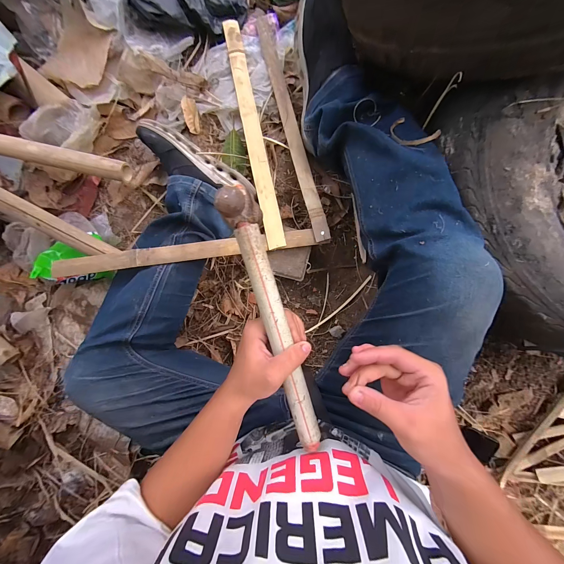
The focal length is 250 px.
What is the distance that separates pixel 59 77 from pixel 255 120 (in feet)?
1.64

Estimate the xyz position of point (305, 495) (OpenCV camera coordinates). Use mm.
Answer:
(23, 208, 248)

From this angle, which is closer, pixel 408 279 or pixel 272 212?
pixel 408 279

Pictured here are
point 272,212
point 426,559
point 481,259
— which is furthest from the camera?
point 272,212

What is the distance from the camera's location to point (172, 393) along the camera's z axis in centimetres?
44.3

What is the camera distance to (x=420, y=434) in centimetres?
21.1

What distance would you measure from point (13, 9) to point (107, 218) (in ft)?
1.56

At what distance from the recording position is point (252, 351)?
274mm

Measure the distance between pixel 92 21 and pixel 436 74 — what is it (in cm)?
75.0

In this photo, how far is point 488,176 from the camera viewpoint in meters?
0.33

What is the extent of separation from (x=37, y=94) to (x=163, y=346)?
637 mm

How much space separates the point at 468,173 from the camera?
0.34 m

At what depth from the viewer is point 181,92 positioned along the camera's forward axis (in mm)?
565

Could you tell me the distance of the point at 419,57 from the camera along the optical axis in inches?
13.30

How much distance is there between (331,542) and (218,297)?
1.526 ft

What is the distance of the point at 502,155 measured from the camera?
327mm

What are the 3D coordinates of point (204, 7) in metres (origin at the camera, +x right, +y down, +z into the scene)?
(-0.170, -0.598, 0.555)

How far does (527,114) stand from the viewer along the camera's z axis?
322mm

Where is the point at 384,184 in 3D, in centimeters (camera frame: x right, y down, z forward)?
(15.3, -14.4, 37.8)

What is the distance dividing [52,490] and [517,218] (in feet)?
3.60

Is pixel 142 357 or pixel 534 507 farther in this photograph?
pixel 534 507

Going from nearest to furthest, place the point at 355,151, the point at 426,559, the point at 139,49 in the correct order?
the point at 426,559 → the point at 355,151 → the point at 139,49

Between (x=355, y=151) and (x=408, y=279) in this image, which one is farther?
(x=355, y=151)
